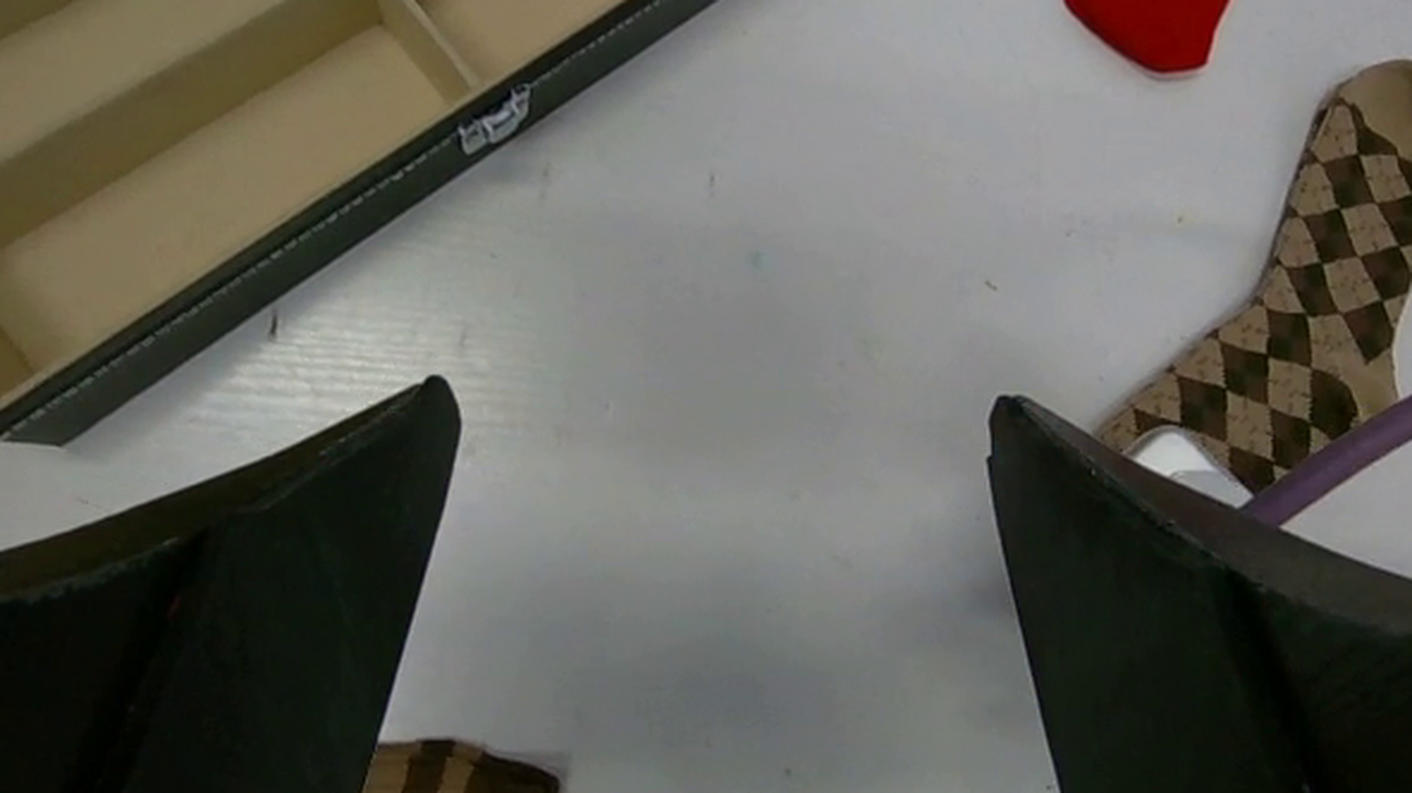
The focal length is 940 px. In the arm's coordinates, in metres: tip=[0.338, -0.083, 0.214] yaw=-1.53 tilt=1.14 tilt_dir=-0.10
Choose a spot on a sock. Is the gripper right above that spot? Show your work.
Sock: at (1281, 378)
Where the gripper would land: (574, 472)
Offset right in the image: about 0.312 m
Offset up in the image: about 0.050 m
Image right, in the arm's axes = (cos(yaw), sin(yaw)) = (cos(-1.53), sin(-1.53)) = (0.041, -0.999)
Image up, in the arm's axes = (-sin(yaw), cos(yaw)) = (0.999, 0.041)
Move = offset right * image right + offset up * image up = 0.312 * (0.041, -0.999) + 0.050 * (0.999, 0.041) = (0.063, -0.310) m
Target = tip + move = (0.338, -0.083) + (0.063, -0.310) = (0.401, -0.393) m
Length of the move = sqrt(0.063^2 + (-0.310)^2) = 0.316 m
Lined up (within 0.02 m)? 0.316 >= 0.02, so no
